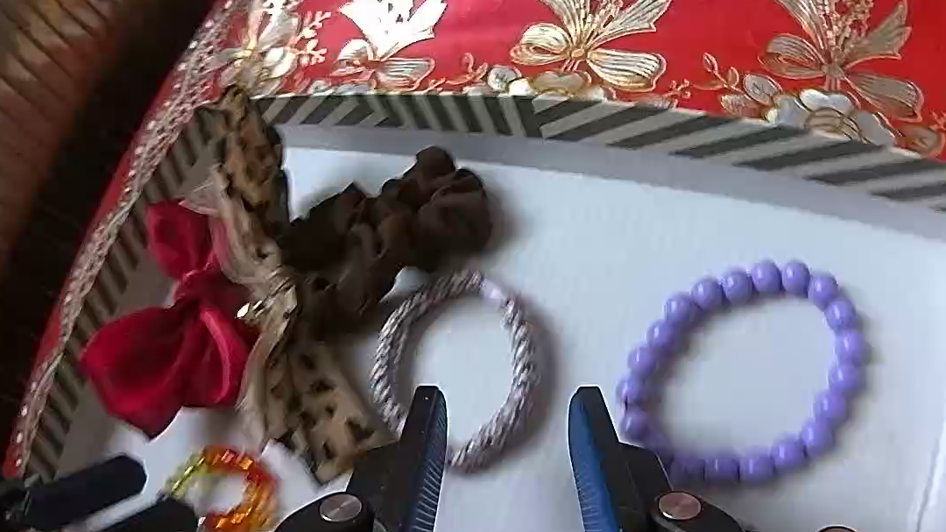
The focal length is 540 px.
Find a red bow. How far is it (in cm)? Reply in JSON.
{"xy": [150, 364], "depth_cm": 17.5}
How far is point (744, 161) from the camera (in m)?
0.145
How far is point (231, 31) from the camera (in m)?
0.324
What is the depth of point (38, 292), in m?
0.357
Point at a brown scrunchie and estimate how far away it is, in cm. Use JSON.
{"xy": [349, 249], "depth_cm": 17.8}
